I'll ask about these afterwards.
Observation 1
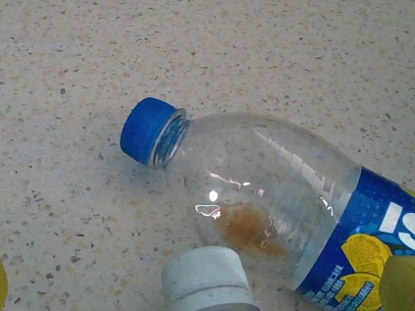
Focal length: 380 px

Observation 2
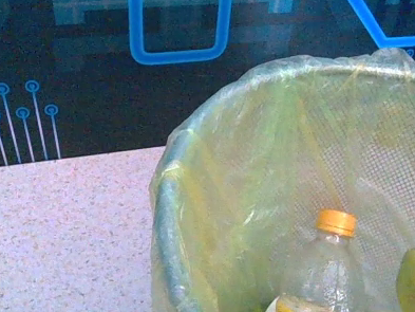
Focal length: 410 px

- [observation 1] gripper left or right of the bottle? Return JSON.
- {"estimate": "left"}
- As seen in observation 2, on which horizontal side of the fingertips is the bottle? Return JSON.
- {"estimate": "right"}
